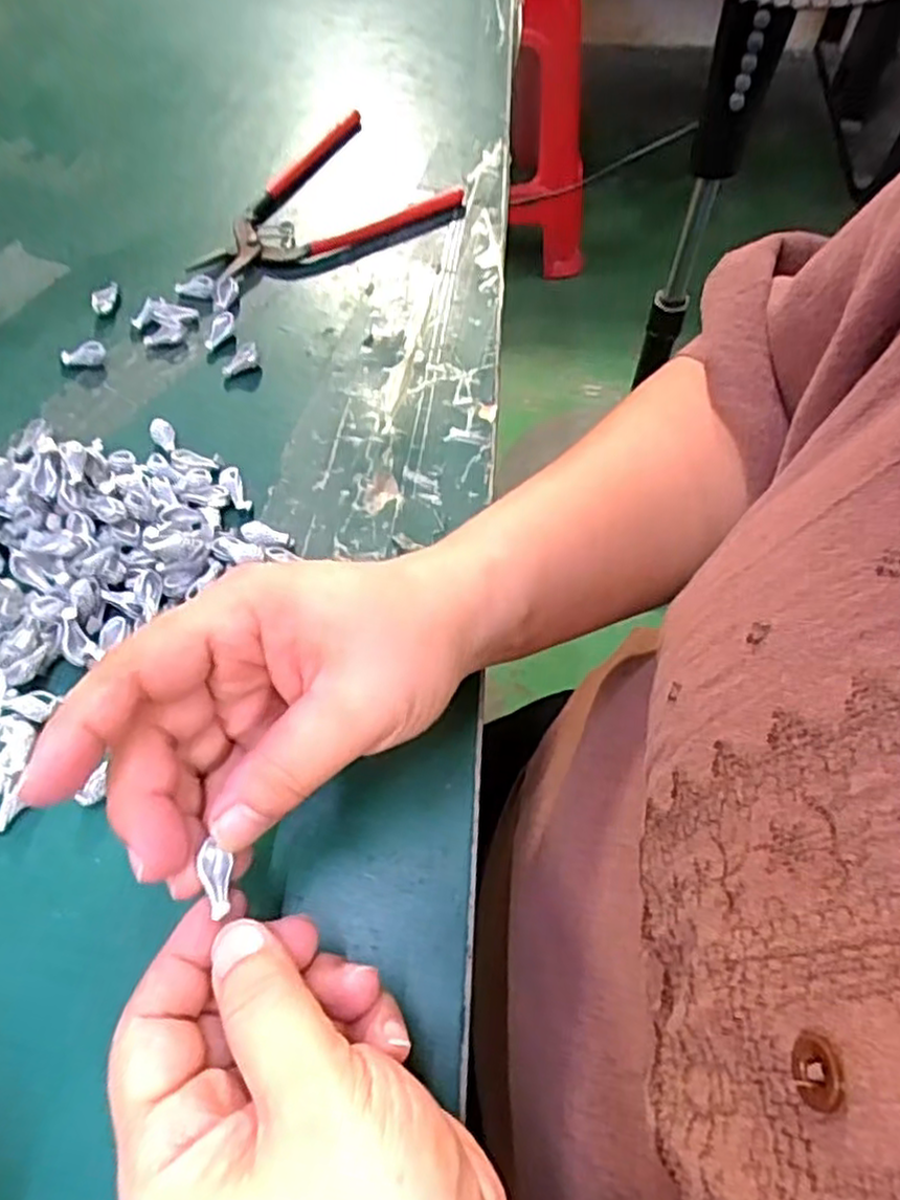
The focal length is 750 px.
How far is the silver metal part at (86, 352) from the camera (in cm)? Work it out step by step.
Opposite edges: (60, 354), (106, 354)
True size across the line of sight ≈ 2.3 cm
Size in pixels = 106 − 60 = 46 px
Distance from the camera = focal length × true size ÷ size in pixels = 750 × 2.3 ÷ 46 = 37.5 cm
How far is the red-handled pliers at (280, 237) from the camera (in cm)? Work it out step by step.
Opposite edges: (185, 270), (360, 115)
True size across the line of sight ≈ 13.2 cm
Size in pixels = √((360 − 185)² + (270 − 115)²) = 234 px
Distance from the camera = focal length × true size ÷ size in pixels = 750 × 13.2 ÷ 234 = 42.3 cm
